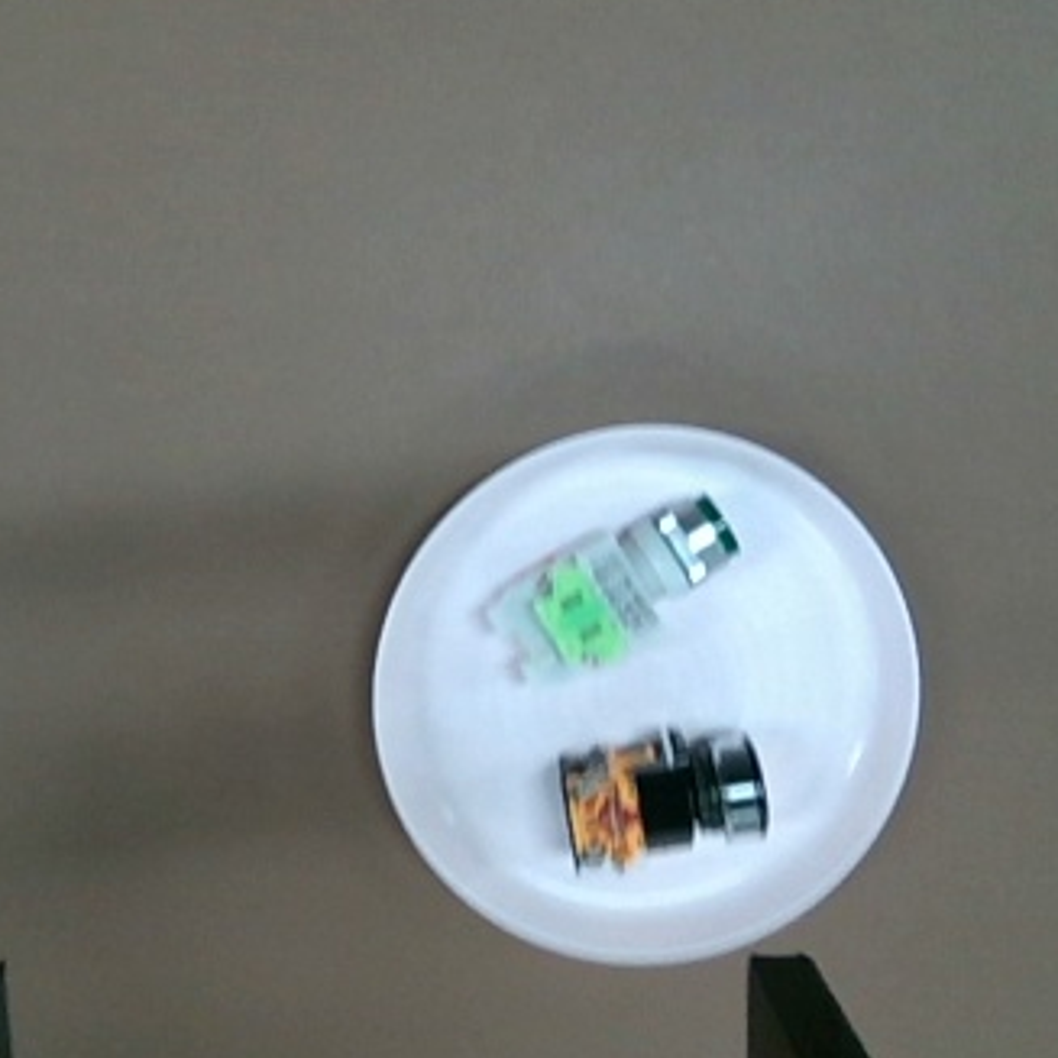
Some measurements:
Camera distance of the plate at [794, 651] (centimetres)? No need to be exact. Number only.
44
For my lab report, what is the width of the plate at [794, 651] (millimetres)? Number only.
186
